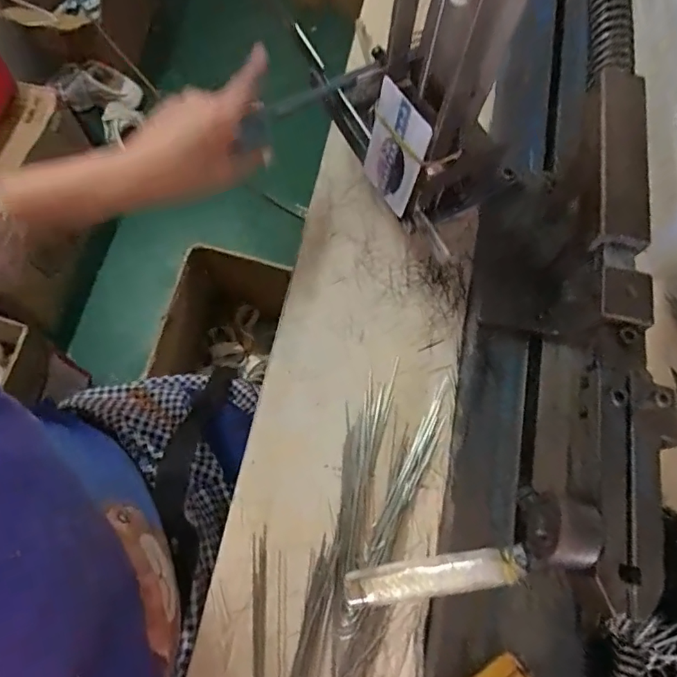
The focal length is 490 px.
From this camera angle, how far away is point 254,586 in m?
0.36

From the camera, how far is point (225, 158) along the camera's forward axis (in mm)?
388

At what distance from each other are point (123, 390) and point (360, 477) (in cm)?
26.5

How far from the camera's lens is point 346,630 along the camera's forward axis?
35.1cm

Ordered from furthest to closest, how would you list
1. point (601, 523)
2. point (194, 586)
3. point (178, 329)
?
point (178, 329)
point (194, 586)
point (601, 523)

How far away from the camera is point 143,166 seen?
36.3 centimetres

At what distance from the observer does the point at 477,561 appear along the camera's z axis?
0.808 ft

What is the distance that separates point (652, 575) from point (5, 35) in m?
1.67

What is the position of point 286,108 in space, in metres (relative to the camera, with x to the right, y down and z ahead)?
(-0.042, -0.185, 0.394)

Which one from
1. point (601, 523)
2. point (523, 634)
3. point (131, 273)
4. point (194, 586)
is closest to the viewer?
point (601, 523)

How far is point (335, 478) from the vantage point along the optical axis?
1.269ft

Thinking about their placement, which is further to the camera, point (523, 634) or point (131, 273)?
point (131, 273)

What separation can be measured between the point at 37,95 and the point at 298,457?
1035 mm

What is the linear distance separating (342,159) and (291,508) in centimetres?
32.6

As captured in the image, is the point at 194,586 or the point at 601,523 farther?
the point at 194,586

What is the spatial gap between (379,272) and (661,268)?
0.26m

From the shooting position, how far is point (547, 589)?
0.33m

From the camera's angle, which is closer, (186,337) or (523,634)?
(523,634)

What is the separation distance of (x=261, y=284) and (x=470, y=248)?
24.17 inches

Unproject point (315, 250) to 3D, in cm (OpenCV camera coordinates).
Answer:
(-2.1, -8.1, 44.9)

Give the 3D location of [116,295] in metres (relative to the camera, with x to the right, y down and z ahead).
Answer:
(-0.549, -0.106, 1.212)

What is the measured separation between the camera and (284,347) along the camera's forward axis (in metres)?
0.42

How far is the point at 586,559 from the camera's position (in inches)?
8.75
